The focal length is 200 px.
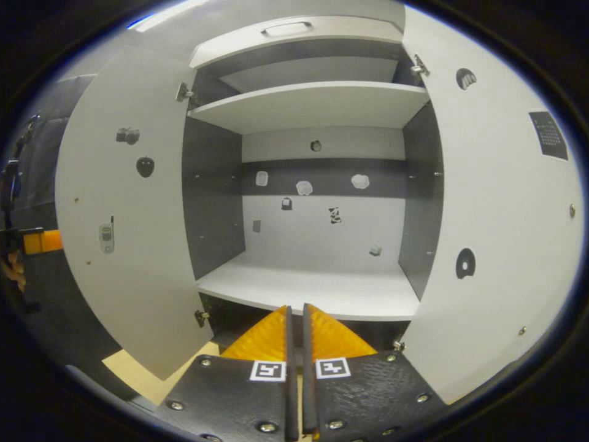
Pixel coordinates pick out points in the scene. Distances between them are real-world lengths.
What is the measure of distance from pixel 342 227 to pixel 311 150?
229 millimetres

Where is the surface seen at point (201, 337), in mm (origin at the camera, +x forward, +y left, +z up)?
(350, 221, -314)

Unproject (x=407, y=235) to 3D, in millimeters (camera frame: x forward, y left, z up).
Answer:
(402, -262, -36)

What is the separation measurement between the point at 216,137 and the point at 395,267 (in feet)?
1.837

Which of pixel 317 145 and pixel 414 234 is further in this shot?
pixel 317 145

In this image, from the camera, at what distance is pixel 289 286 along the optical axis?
0.375 metres

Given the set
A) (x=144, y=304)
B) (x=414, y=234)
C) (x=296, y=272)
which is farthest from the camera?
(x=296, y=272)

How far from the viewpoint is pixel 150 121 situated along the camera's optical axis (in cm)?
21.7

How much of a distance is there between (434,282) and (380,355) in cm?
22.2

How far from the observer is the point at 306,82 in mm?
407

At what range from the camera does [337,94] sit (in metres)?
0.263

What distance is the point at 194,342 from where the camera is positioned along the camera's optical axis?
32.6 centimetres

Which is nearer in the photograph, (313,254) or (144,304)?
(144,304)

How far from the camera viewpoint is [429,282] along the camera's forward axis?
230 mm

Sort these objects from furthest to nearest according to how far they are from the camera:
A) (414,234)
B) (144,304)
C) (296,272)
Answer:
(296,272), (414,234), (144,304)

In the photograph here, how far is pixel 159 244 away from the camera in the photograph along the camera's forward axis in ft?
0.895

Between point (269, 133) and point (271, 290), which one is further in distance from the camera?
point (269, 133)

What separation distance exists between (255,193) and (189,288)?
315 millimetres

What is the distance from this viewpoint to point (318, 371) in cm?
5.9

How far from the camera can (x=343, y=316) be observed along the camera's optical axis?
0.282 meters

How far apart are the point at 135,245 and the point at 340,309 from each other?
14.00 inches

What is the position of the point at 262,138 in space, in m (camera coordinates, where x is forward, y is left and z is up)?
(0.478, 0.083, 0.250)

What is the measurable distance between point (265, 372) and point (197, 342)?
43.1 cm
